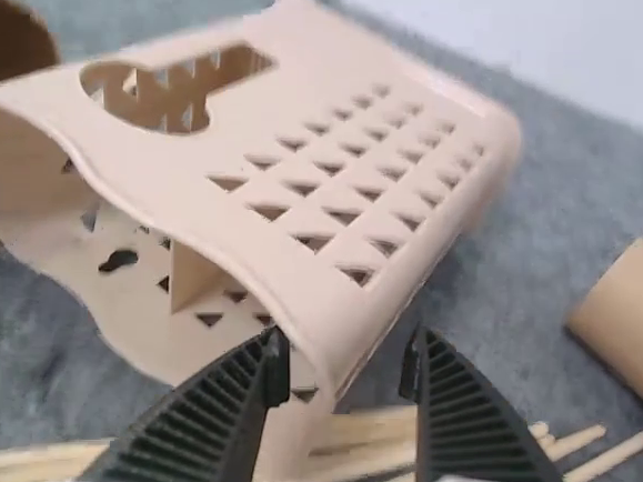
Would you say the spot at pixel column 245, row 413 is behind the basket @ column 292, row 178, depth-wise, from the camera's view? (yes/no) no
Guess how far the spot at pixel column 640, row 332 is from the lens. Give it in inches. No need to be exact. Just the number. 8
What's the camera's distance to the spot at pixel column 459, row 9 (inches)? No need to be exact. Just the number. 15
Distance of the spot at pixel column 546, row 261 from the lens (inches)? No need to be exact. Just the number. 10
